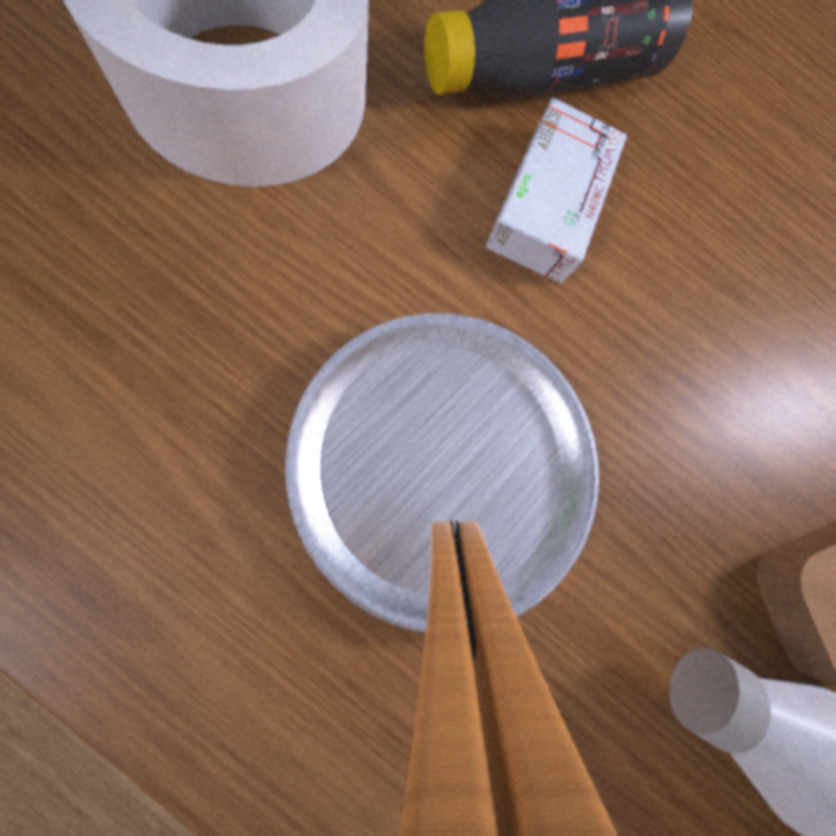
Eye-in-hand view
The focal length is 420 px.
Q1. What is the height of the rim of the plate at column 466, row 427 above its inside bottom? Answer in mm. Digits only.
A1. 11

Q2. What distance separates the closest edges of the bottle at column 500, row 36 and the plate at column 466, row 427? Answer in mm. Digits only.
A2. 117

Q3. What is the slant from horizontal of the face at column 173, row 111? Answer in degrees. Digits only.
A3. 90

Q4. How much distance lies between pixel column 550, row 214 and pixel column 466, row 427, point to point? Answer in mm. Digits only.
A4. 107

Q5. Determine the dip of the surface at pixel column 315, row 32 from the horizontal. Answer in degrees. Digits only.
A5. 0

